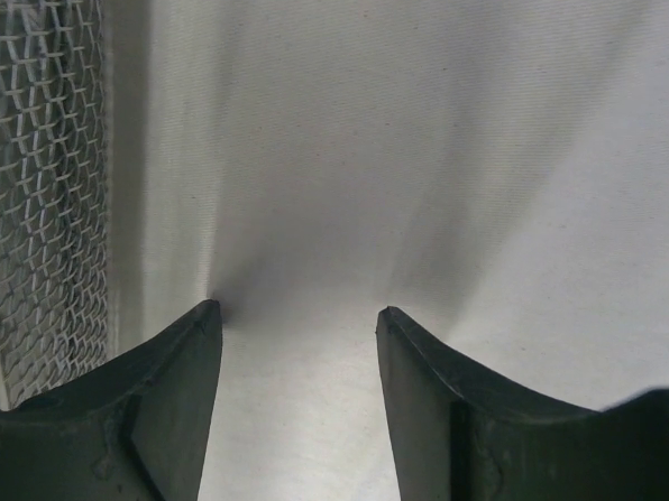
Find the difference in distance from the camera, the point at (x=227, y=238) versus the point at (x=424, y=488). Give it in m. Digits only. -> 0.063
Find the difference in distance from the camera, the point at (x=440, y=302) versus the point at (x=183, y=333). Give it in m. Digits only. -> 0.043
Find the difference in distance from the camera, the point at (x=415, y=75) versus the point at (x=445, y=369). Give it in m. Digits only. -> 0.030
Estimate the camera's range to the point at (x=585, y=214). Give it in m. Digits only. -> 0.136
